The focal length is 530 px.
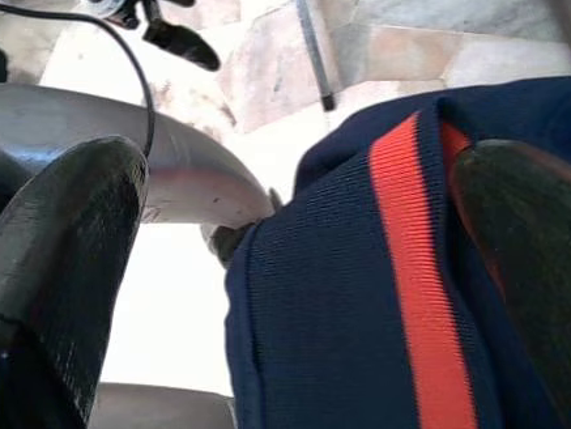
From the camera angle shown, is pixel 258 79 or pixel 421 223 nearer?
pixel 421 223

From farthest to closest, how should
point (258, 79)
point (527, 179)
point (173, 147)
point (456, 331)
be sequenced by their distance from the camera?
point (258, 79), point (173, 147), point (456, 331), point (527, 179)

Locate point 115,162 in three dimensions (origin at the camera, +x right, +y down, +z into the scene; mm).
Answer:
(-28, -8, 86)

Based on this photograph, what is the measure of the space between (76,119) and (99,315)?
329mm

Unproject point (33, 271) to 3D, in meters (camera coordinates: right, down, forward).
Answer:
(-0.030, 0.007, 0.063)

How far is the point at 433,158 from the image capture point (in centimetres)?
13.2

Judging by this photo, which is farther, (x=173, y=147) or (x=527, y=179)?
(x=173, y=147)

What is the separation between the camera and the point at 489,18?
980 millimetres

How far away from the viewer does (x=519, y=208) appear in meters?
0.082

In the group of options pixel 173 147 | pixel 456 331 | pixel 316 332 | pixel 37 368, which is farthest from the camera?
pixel 173 147

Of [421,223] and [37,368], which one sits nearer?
[37,368]

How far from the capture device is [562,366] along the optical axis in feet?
0.241

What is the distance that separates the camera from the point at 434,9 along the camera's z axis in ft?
3.414

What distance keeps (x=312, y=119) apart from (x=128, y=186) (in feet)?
3.398

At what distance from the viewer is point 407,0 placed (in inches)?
42.68

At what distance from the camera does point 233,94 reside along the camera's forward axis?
123.9cm

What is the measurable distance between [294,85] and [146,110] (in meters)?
0.786

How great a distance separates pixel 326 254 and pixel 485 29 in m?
0.935

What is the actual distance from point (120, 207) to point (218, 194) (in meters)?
0.400

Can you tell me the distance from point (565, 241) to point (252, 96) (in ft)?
3.859

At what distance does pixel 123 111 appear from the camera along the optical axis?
1.306 feet

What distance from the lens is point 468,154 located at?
101 mm

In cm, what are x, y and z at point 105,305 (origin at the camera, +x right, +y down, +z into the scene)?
(-2.5, 1.3, 7.4)
